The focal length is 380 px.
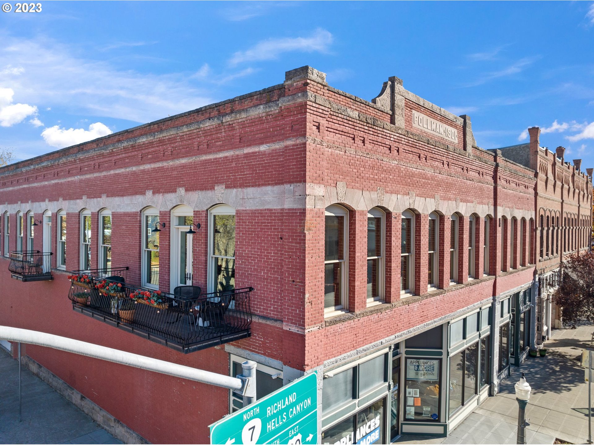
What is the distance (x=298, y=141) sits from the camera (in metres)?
7.61

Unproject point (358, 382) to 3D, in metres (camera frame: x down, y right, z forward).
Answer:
(3.79, 1.44, 9.05)

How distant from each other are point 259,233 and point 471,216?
9607mm

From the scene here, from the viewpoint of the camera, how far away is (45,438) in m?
12.4

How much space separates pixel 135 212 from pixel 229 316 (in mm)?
5316

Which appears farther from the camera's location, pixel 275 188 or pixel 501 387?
pixel 501 387

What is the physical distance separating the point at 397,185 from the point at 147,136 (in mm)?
7295

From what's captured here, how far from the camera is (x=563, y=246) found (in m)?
26.4

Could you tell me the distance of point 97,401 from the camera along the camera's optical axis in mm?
13492

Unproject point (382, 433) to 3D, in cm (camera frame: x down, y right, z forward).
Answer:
(567, 231, 1030)

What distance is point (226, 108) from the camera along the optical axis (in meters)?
9.14

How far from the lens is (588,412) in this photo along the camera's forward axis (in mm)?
13047

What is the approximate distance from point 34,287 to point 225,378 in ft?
58.4

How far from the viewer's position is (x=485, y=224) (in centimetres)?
1562

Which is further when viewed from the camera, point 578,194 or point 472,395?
point 578,194

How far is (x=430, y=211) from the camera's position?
37.7 feet

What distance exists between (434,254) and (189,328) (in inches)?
309

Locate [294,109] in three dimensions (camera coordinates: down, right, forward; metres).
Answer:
(-2.26, -0.05, 7.69)

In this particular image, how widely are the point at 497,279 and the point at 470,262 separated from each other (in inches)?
86.5

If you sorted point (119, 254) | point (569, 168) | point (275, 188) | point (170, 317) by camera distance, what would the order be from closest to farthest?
point (275, 188) < point (170, 317) < point (119, 254) < point (569, 168)

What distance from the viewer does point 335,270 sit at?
29.0 feet

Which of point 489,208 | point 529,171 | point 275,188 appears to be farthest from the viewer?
point 529,171

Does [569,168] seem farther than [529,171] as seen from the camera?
Yes
